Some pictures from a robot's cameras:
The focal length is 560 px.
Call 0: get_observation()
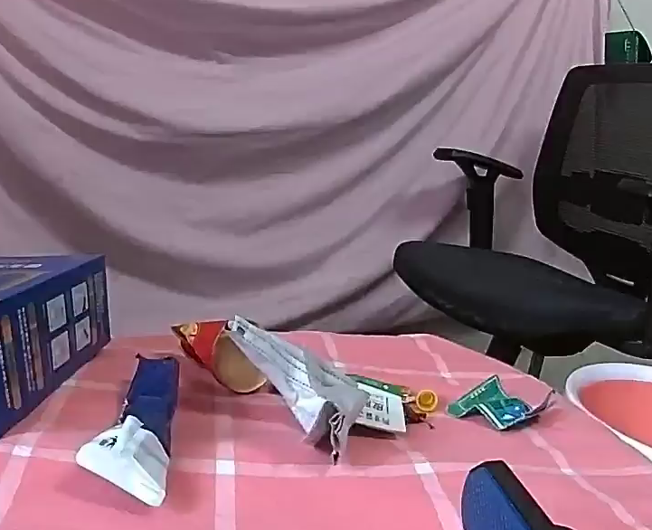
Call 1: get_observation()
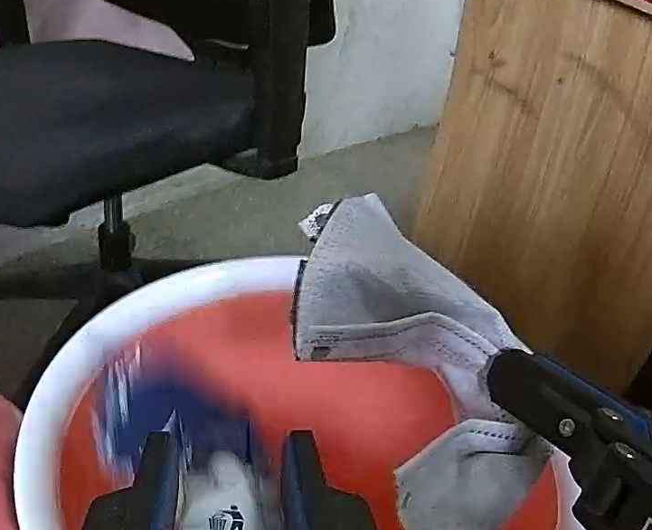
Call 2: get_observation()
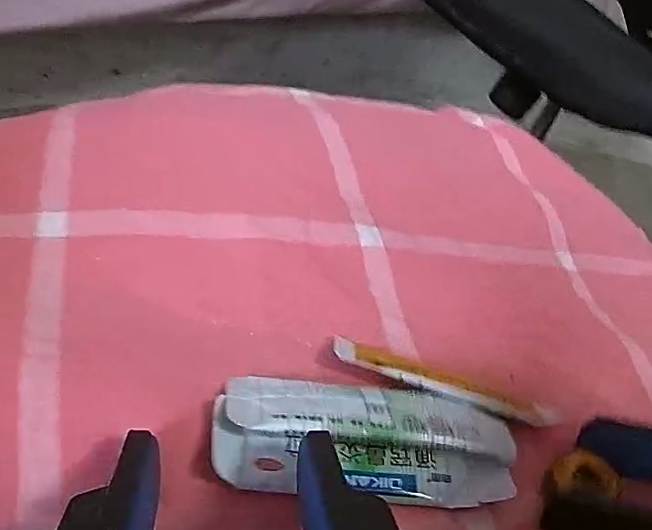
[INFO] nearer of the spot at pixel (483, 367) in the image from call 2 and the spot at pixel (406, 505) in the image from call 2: The spot at pixel (406, 505) in the image from call 2
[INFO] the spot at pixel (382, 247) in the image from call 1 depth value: 6.8 inches
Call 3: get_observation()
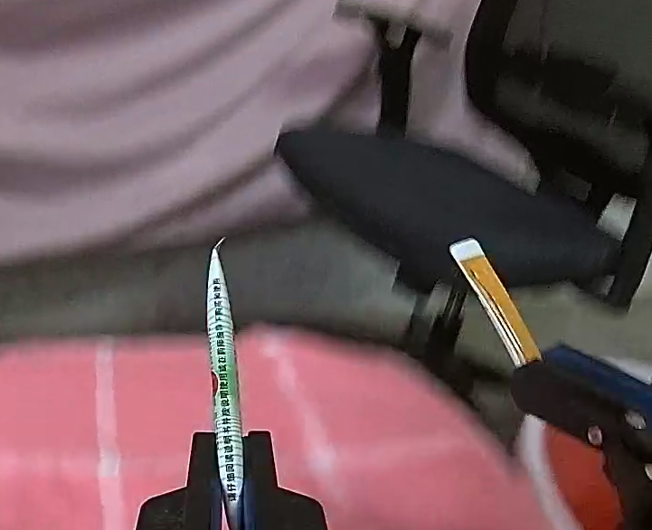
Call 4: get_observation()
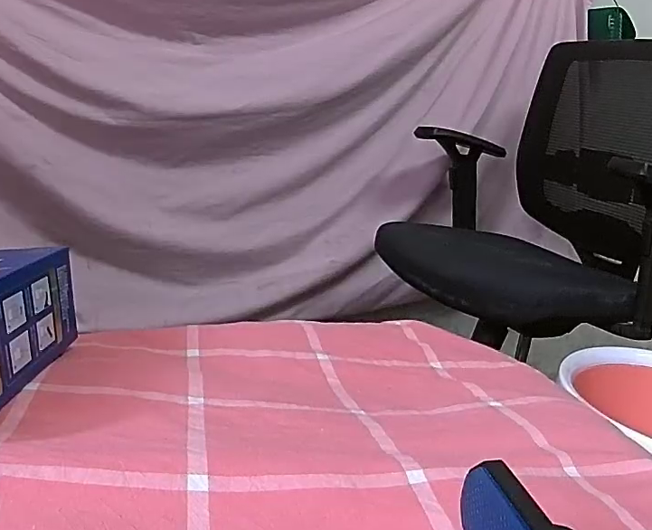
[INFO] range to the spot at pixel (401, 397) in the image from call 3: 12.6 inches
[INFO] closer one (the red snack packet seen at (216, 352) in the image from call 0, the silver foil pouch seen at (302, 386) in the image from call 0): The silver foil pouch
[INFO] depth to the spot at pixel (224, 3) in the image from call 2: 33.0 inches
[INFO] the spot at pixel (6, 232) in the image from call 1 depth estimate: 39.4 inches
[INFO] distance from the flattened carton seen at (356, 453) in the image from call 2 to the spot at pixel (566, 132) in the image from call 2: 61.7 inches
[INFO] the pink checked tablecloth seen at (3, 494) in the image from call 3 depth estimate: 7.5 inches
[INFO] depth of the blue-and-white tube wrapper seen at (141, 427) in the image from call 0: 9.6 inches
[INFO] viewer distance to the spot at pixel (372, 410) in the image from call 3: 11.9 inches
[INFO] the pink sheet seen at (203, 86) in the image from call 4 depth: 43.0 inches
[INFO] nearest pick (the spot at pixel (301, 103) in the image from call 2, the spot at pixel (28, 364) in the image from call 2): The spot at pixel (28, 364) in the image from call 2
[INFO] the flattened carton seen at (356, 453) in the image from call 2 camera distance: 5.0 inches
